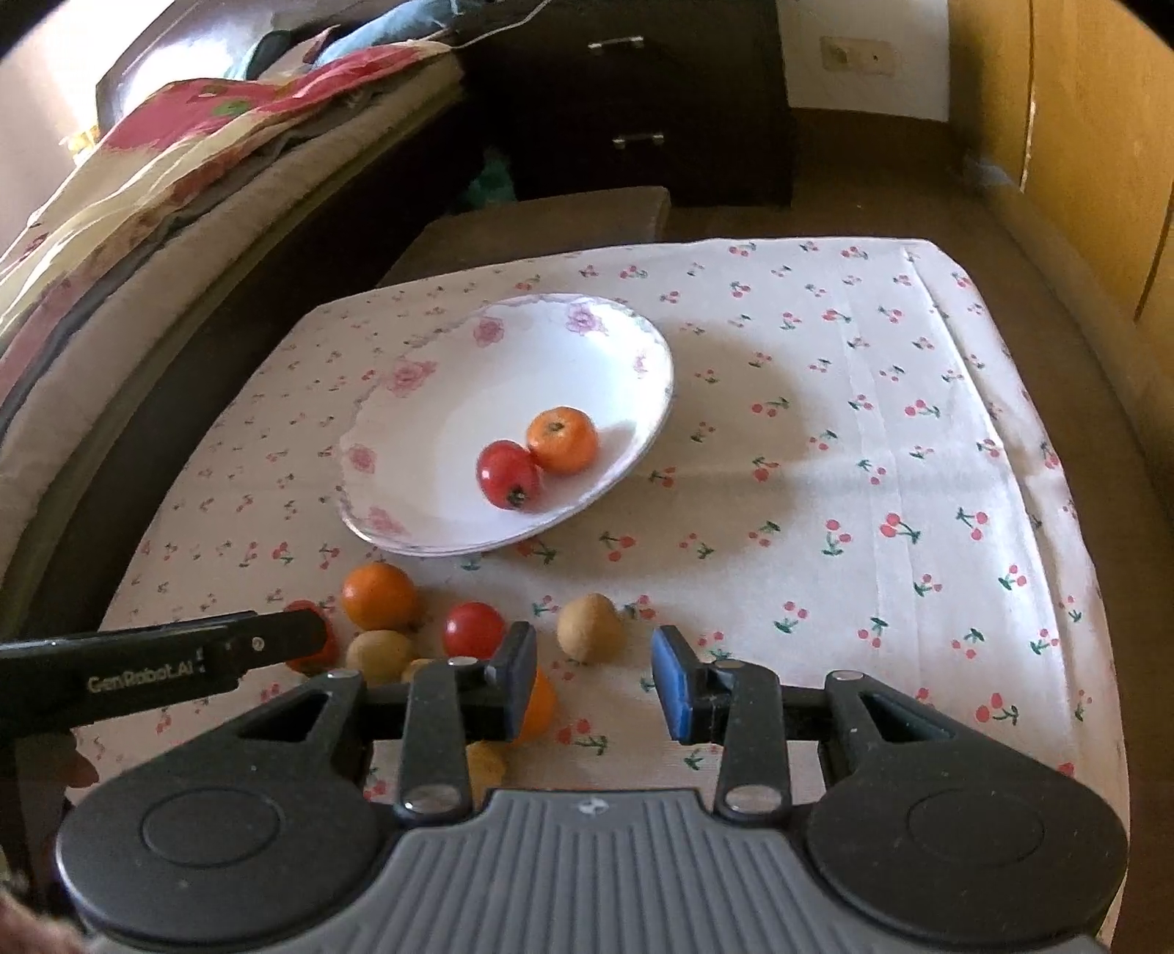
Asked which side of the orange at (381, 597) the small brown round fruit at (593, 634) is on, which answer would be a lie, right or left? left
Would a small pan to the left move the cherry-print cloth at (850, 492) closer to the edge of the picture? yes
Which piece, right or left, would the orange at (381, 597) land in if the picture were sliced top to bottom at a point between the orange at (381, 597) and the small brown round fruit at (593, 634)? left
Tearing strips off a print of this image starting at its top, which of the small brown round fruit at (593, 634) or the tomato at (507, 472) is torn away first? the tomato
